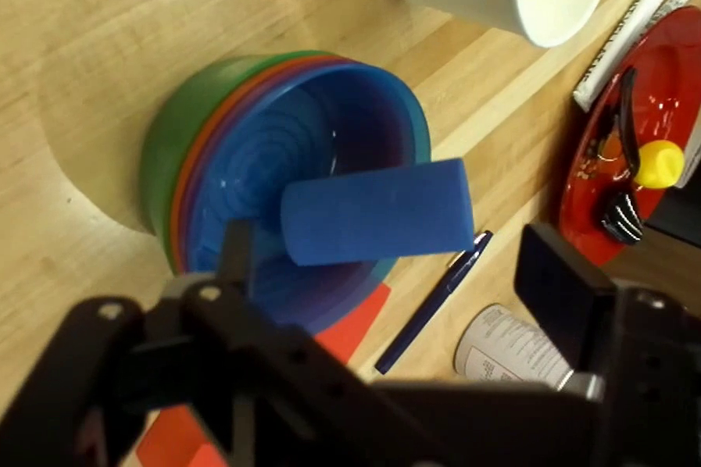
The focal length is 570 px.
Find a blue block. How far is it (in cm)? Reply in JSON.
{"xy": [376, 212], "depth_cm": 22.5}
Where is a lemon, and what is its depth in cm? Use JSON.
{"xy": [658, 165], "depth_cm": 56.8}
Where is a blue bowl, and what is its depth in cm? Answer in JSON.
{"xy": [262, 155], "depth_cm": 25.0}
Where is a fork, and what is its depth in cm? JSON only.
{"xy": [620, 216], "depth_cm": 57.8}
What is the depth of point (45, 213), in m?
0.226
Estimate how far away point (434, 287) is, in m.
0.447
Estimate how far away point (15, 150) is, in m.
0.210
